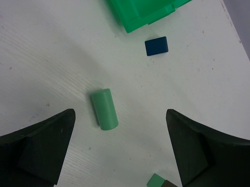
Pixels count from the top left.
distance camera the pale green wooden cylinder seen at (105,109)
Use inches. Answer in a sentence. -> The pale green wooden cylinder seen at (105,109) has a depth from the camera of 8.7 in.
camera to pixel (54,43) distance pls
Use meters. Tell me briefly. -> The distance from the camera to pixel (54,43) is 0.205 m.
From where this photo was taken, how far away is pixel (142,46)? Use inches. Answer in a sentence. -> The estimated depth of pixel (142,46) from the camera is 11.4 in.
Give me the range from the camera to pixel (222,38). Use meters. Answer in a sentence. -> In this image, the depth of pixel (222,38) is roughly 0.467 m.
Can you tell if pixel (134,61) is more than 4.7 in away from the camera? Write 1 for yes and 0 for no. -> 1
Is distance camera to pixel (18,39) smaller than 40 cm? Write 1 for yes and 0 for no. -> 1
